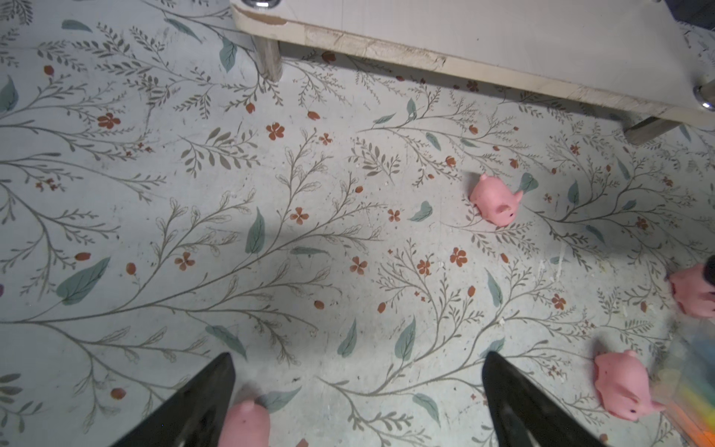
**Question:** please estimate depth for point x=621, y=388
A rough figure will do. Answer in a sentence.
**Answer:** In camera coordinates, point x=621, y=388 has a depth of 20 centimetres.

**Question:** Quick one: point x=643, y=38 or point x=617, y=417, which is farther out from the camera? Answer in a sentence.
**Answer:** As for point x=617, y=417 and point x=643, y=38, the farther away is point x=643, y=38.

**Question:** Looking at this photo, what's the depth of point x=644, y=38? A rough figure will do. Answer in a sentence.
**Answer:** Seen from the camera, point x=644, y=38 lies at a depth of 28 centimetres.

